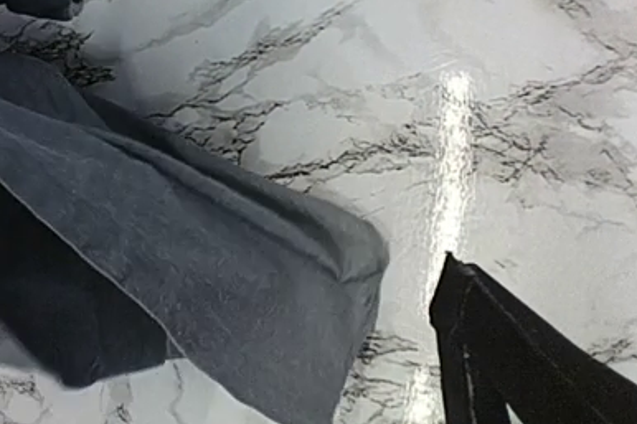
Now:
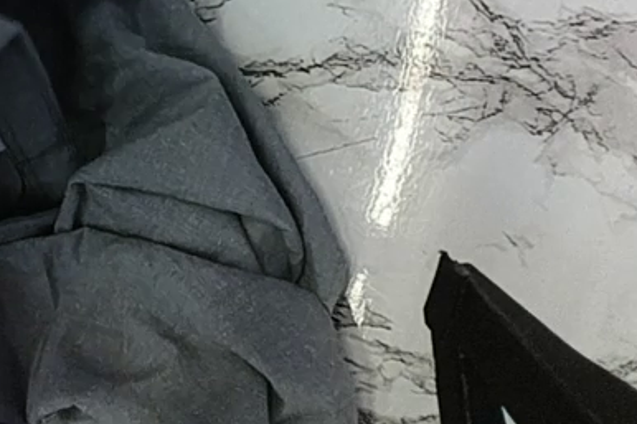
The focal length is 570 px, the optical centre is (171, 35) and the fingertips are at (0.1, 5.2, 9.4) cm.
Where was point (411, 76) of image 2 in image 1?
[404, 157]
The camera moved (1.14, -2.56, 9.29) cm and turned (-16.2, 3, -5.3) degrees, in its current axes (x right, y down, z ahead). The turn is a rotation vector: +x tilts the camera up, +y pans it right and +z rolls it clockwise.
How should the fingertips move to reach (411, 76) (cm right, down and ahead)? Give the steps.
Match in image 1: (404, 157)
Lens distortion: too large to triangulate
Depth by eye ≈ 24.2 cm
Right of the camera ≈ 10.9 cm
Down from the camera ≈ 1.9 cm
From the fingertips = (right, down, depth) − fingertips = (10.9, 1.9, 24.2) − (0.1, 5.2, 9.4) = (10.8, -3.3, 14.8) cm
If I closed now, would that point be between the fingertips? no
